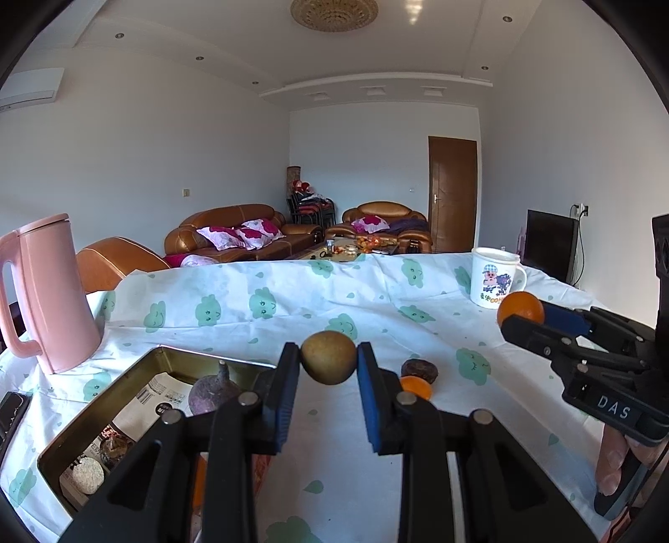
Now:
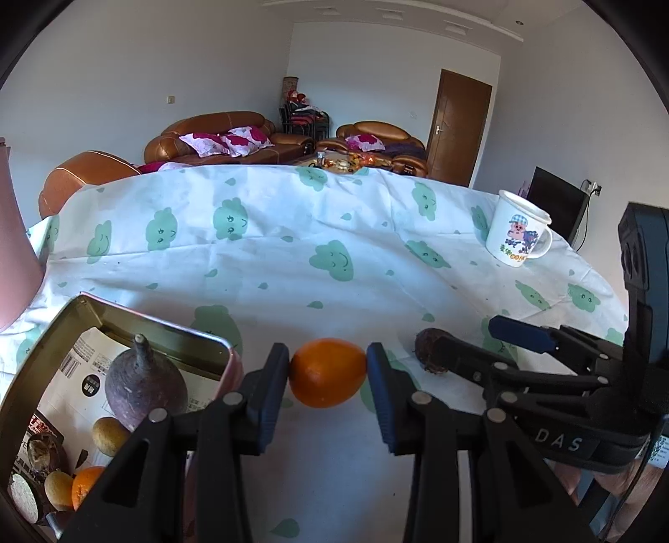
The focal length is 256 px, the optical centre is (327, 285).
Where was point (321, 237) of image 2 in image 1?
[332, 313]
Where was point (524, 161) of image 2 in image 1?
[517, 206]
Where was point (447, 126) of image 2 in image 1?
[443, 192]
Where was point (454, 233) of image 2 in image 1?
[441, 294]
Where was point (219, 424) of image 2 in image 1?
on the gripper
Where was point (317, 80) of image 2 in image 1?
[318, 168]
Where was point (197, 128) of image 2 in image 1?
[213, 221]
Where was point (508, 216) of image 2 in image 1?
[481, 269]
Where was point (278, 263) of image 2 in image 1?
[302, 332]
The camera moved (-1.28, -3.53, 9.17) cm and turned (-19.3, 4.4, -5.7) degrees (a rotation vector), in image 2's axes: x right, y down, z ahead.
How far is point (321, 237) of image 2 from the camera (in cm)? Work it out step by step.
Same point in image 1: (332, 313)
Lens distortion: small
Without the rotation = (332, 313) rotated by (19.3, -4.4, 5.7) degrees = (314, 225)
Disparity in y = 225 - 237 = -12 px
Pixels from centre = 225 - 285 = -60 px
Depth = (focal length · move down - pixels from centre · move ahead) / disparity = (256 · (-3.53) - (-60) · 9.17) / (-12) = (-903.68 - (-550.2)) / (-12) = -353.48 / (-12) = 29.5 cm
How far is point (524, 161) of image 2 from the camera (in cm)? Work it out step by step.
Same point in image 1: (517, 206)
Lens distortion: too large to triangulate
Estimated depth ≈ 206.8 cm
